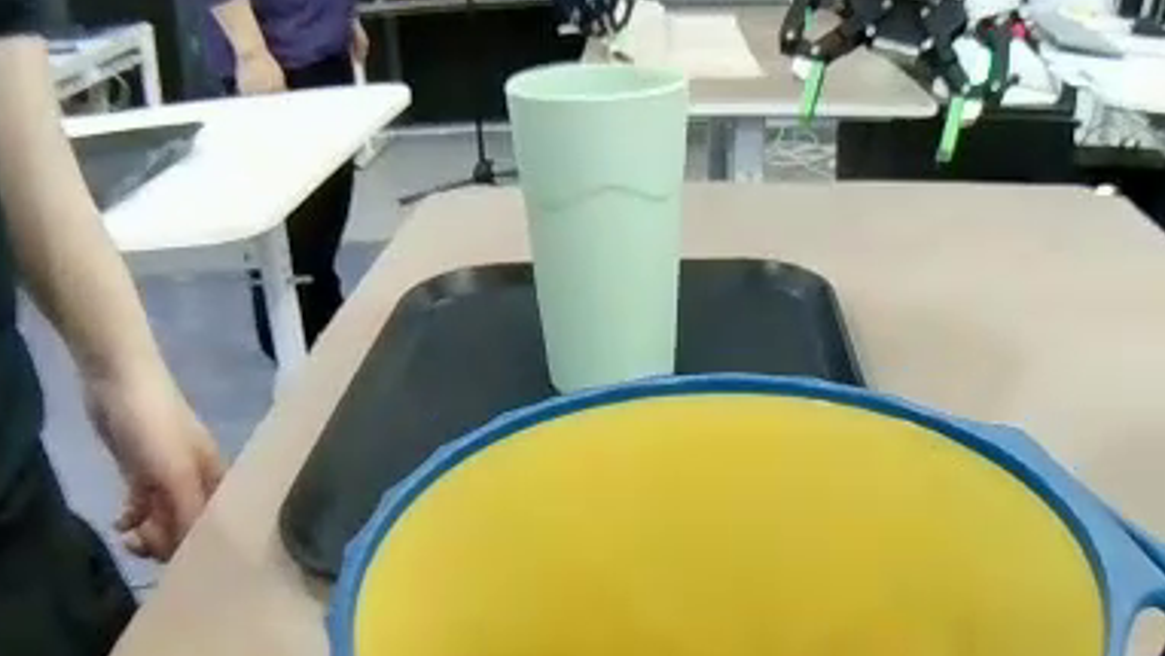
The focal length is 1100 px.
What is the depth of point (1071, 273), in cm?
73.0
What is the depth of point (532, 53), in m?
4.263
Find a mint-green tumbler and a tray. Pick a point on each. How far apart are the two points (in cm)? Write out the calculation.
Mint-green tumbler: at (599, 129), depth ≈ 47.8 cm
Tray: at (458, 361), depth ≈ 58.4 cm
Offset in the image plane ≈ 13.0 cm
Depth offset = 58.4 − 47.8 = 10.6 cm
Total distance = √(offset in the image plane² + depth offset²) = √(13.0² + 10.6²) = 16.8 cm
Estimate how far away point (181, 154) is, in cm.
104.2
